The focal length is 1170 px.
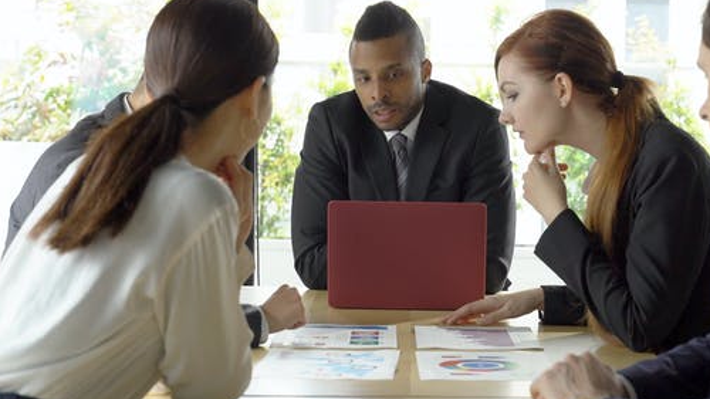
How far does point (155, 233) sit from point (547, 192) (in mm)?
1186

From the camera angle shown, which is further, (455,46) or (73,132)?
(455,46)

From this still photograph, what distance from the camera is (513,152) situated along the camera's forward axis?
172 inches

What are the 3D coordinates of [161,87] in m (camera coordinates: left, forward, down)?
(0.28, 1.73, -0.16)

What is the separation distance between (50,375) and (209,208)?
30 centimetres

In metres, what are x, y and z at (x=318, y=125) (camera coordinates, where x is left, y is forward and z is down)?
(0.11, 3.62, -0.23)

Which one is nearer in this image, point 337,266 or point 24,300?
point 24,300

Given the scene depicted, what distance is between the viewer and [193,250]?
1560mm

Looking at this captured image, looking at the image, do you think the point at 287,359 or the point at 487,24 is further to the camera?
the point at 487,24

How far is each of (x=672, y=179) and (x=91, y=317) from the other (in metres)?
1.24

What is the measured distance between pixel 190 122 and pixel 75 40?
9.64 feet

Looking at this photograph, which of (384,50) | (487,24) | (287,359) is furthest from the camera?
(487,24)

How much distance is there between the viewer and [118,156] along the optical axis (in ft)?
5.22

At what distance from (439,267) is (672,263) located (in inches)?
23.9

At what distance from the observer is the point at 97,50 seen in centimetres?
447

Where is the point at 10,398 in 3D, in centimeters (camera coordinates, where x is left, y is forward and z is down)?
(44, 154, 26)

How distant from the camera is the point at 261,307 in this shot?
233 cm

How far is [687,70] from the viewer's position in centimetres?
429

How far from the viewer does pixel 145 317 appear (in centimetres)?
157

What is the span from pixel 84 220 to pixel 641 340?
1178mm

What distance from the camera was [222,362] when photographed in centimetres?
162

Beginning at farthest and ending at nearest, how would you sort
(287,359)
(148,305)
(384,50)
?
(384,50) > (287,359) > (148,305)

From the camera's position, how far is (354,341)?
2.37m
